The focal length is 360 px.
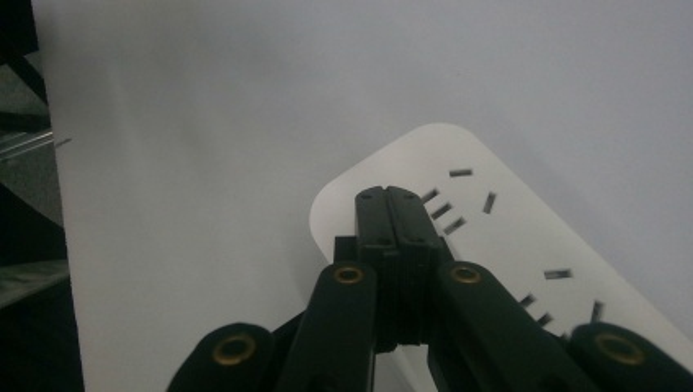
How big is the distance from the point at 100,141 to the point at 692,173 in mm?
272

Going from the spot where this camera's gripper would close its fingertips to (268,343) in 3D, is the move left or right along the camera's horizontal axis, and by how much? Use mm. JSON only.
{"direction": "left", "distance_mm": 21}

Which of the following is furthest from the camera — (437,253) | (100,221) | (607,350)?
(100,221)

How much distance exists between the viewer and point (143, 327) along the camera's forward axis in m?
0.139

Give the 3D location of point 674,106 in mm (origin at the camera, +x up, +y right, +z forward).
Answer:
(41, 150, 160)

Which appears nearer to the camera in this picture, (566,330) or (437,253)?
(437,253)

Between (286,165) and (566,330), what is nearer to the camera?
(566,330)

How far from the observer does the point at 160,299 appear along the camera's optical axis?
0.143 metres

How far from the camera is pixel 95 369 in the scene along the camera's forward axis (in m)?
0.133

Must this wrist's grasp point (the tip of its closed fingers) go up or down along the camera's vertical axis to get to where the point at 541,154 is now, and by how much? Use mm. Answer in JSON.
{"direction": "up", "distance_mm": 27}

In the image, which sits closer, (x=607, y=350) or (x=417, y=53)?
(x=607, y=350)

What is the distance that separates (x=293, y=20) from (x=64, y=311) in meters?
0.245

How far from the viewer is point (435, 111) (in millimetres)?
170

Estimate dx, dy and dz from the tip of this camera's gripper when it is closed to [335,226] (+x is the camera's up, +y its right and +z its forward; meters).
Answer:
(-0.001, -0.012, 0.003)

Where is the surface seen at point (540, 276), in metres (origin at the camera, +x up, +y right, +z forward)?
(-0.024, 0.058, 0.104)

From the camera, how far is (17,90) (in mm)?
1125

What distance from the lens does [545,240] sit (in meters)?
0.108

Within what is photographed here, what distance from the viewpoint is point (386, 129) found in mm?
168

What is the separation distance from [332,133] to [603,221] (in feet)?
0.395

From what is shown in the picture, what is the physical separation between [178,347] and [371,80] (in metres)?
0.148

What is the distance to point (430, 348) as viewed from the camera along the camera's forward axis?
0.247 ft

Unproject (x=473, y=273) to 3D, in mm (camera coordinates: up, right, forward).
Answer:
(-15, 26, 71)

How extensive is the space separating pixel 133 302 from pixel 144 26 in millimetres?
167

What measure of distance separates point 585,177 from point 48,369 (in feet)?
0.982

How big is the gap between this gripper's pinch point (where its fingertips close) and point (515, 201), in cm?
4.7

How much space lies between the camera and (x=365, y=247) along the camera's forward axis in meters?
0.075

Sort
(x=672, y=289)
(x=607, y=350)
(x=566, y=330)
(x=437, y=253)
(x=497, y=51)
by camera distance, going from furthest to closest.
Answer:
(x=497, y=51) → (x=672, y=289) → (x=566, y=330) → (x=437, y=253) → (x=607, y=350)
